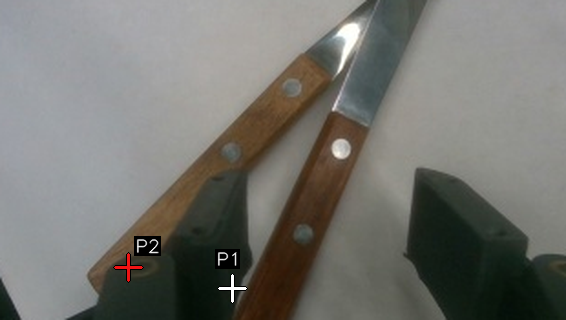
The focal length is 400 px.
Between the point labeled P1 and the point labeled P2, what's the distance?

Roughly 2 centimeters

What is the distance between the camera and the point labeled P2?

Roughly 7 centimeters

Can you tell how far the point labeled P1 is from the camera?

Roughly 8 centimeters

